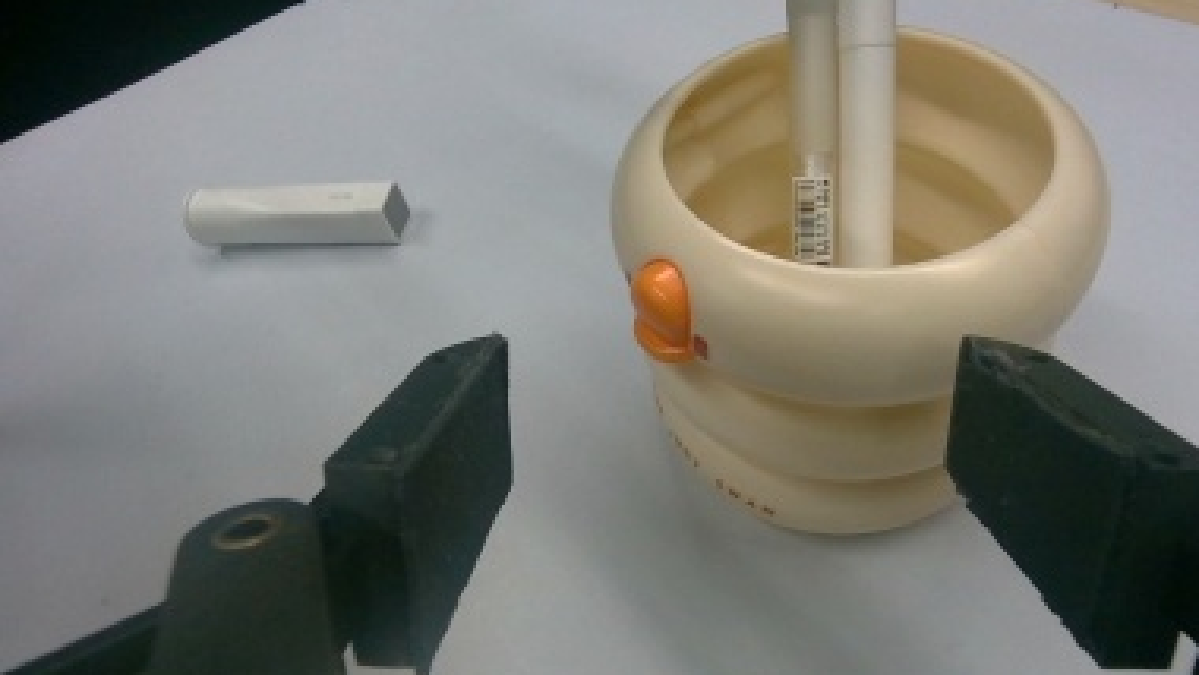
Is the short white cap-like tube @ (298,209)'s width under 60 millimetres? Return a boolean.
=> True
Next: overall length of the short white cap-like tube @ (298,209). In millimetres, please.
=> Approx. 91 millimetres
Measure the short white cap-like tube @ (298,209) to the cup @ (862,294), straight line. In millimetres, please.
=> Approx. 248 millimetres
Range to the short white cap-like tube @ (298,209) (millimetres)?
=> Approx. 277 millimetres
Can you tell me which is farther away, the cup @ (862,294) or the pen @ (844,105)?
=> The pen
